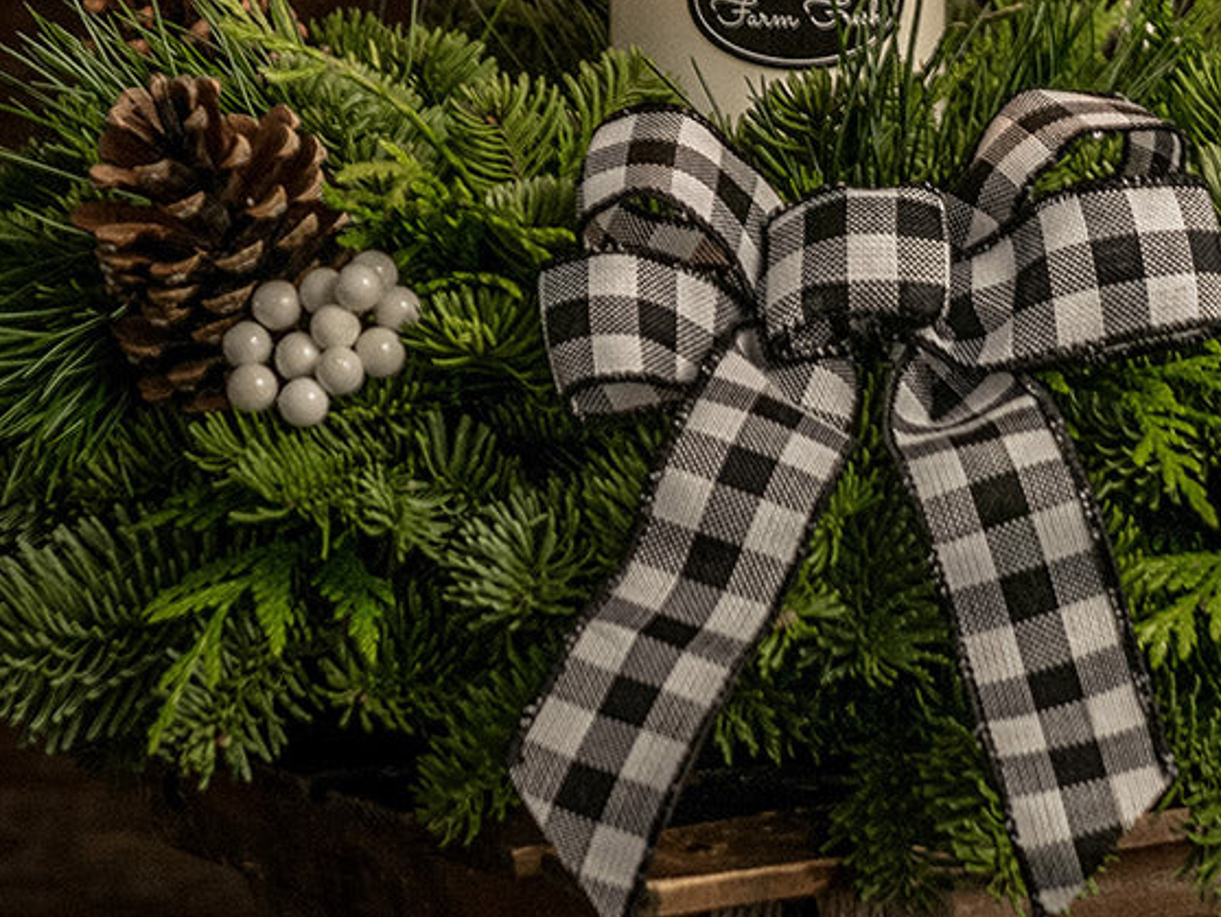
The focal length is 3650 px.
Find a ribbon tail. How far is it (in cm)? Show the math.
Location: (681, 613)
Edges: (565, 865), (801, 362)
Size in pixels = sqrt((801 - 565)^2 + (865 - 362)^2) = 556 px
Physical size: about 12.8 cm
Depth = focal length * physical size / size in pixels = 3650 * 12.8 / 556 = 84.0 cm
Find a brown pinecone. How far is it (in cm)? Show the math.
Location: (198, 226)
Edges: (167, 401), (219, 86)
Size in pixels = sqrt((219 - 167)^2 + (401 - 86)^2) = 319 px
Physical size: about 7.9 cm
Depth = focal length * physical size / size in pixels = 3650 * 7.9 / 319 = 90.4 cm
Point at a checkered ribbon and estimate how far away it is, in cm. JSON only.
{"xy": [793, 434], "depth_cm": 85.9}
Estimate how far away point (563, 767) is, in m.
0.834
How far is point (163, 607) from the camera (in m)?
0.862
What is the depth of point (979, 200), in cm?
89.9
